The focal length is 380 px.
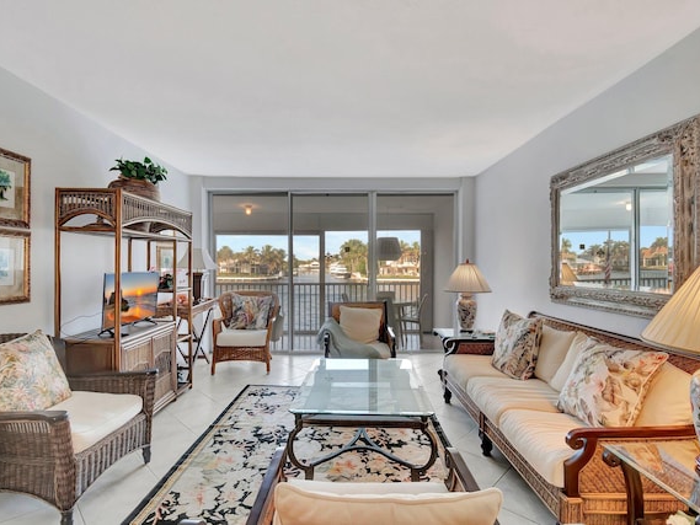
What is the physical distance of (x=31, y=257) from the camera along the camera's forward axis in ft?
8.78

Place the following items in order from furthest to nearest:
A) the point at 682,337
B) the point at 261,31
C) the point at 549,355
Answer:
the point at 549,355 → the point at 261,31 → the point at 682,337

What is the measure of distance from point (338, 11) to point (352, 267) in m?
4.05

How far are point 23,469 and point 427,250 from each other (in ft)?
15.8

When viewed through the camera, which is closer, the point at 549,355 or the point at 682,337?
the point at 682,337

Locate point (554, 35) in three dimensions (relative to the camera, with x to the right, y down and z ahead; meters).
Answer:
(1.08, -1.20, 2.02)

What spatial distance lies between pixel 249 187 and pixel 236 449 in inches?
146

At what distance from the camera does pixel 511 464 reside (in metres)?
2.40

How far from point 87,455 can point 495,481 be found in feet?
7.81

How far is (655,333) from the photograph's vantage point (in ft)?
5.11

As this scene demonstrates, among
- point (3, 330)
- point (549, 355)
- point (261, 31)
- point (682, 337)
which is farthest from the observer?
point (549, 355)

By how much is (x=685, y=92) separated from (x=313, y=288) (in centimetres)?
455

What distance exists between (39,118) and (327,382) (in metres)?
2.88

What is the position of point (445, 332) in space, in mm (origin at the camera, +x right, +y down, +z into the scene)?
(1090, 795, 4338)

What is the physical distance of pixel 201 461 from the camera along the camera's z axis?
263 centimetres

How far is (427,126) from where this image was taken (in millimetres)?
3411

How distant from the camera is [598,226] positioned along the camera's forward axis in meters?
2.82

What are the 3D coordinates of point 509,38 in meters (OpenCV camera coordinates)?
(0.86, -1.21, 2.06)

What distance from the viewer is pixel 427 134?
364cm

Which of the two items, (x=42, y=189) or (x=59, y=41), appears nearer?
(x=59, y=41)

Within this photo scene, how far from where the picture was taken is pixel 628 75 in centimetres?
247

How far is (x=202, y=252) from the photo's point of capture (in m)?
4.84

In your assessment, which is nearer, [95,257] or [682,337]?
[682,337]
